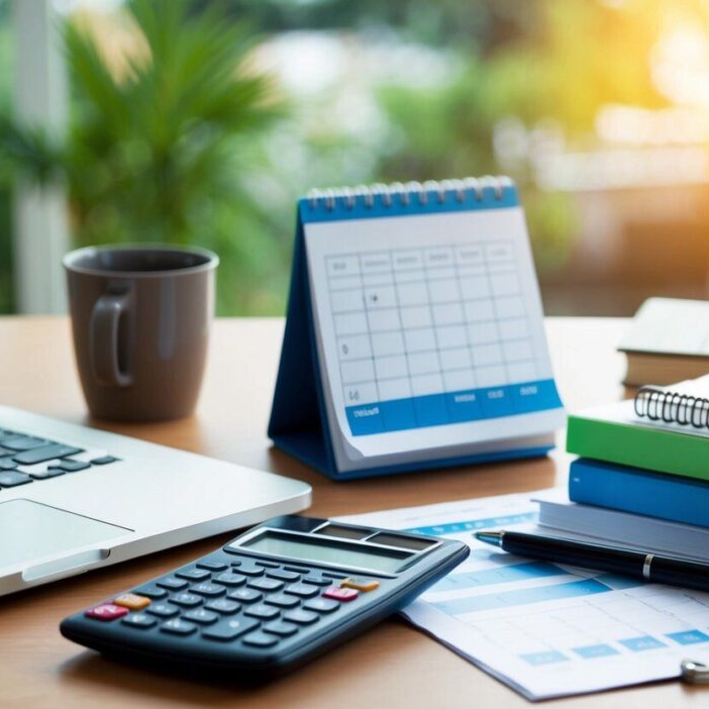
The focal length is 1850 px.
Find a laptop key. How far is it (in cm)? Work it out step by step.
Pixel: (43, 452)
Opposite edges: (15, 456), (81, 449)
Size in the image = √((81 − 15)² + (456 − 449)²) = 66 px
Real size ≈ 2.8 cm
Distance = focal length × real size / size in the image = 1850 × 2.8 / 66 = 78.5 cm
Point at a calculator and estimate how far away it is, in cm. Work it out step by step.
Pixel: (266, 596)
Opposite edges: (68, 636), (468, 549)
Size in the image = √((468 − 68)² + (636 − 549)²) = 409 px
Real size ≈ 14.3 cm
Distance = focal length × real size / size in the image = 1850 × 14.3 / 409 = 64.7 cm
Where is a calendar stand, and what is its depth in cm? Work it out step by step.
Pixel: (409, 335)
Opposite edges: (376, 474), (446, 182)
Size in the image = √((446 − 376)² + (474 − 182)²) = 300 px
Real size ≈ 13.8 cm
Distance = focal length × real size / size in the image = 1850 × 13.8 / 300 = 85.1 cm
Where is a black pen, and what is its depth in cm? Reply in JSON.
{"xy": [676, 572], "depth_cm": 68.8}
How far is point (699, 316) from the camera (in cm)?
99.4
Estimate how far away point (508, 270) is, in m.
0.888
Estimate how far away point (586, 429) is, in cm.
75.4
